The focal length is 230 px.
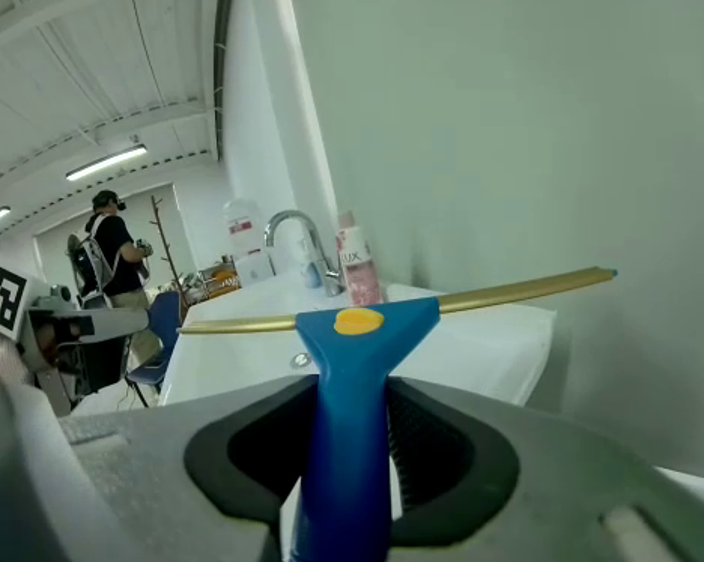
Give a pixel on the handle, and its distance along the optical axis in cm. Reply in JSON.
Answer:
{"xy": [346, 395], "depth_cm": 9.5}

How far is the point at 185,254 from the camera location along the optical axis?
13.061ft

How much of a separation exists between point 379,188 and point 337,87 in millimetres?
382

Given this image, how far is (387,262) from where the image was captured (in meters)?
0.715

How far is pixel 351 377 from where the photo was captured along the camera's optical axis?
3.93 inches

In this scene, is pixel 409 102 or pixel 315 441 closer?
pixel 315 441

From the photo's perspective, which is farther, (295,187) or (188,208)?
(188,208)

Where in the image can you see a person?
(112,241)

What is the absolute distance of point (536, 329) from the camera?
24.4 centimetres

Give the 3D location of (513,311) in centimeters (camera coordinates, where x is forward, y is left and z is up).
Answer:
(28.0, -22.9, -4.6)

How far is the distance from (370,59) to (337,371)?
711mm

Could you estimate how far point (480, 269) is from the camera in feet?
1.428

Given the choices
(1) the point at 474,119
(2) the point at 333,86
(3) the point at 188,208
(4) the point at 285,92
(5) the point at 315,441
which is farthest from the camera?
(3) the point at 188,208

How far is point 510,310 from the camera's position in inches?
11.20

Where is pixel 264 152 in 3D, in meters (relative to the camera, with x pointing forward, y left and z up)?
(0.993, 0.442, 0.637)

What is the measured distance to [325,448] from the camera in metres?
0.081

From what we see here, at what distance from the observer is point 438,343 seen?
0.354 m

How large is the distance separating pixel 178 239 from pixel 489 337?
521.2 cm

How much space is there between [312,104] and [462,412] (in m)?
1.032
